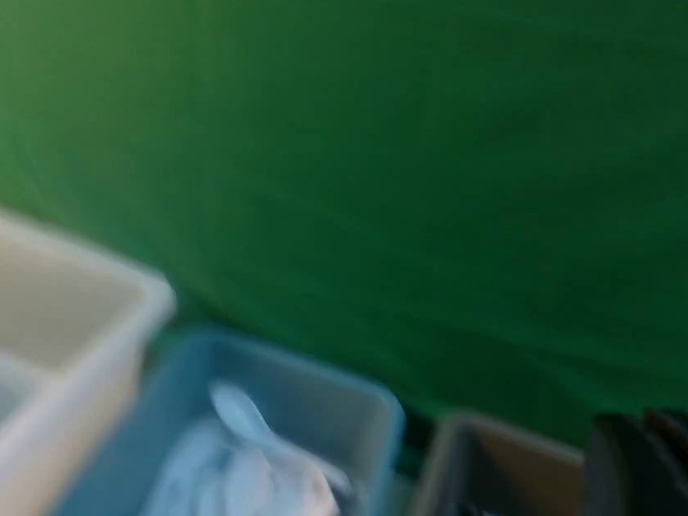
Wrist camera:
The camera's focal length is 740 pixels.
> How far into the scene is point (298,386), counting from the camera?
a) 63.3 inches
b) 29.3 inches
b)
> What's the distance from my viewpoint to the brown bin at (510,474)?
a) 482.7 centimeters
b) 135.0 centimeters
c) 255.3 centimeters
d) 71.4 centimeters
d)
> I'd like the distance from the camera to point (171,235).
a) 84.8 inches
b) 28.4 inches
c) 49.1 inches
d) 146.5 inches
b)
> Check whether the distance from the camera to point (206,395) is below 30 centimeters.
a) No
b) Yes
a)
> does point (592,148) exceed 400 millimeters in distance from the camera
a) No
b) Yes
b)
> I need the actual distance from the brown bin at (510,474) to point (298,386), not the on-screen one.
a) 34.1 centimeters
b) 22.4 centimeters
b)
